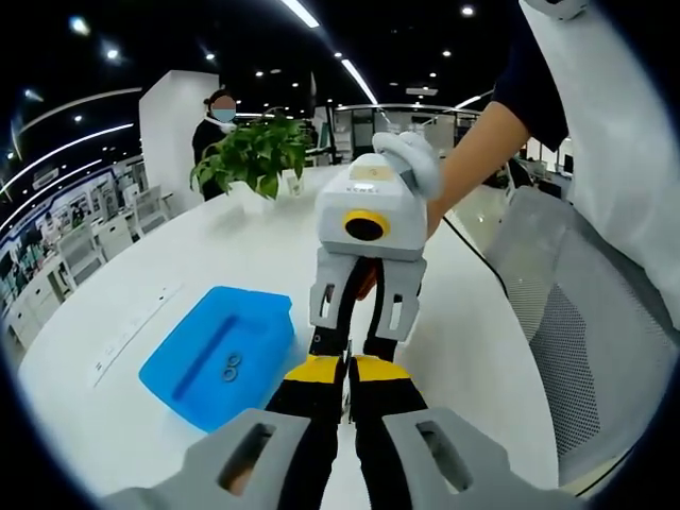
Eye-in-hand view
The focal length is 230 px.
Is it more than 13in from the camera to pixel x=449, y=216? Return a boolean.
true
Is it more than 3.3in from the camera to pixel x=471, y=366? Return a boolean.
true
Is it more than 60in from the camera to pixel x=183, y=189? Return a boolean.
true
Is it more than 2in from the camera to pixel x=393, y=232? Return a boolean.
true
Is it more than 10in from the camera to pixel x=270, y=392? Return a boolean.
false
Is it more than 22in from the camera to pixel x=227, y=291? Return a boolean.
false
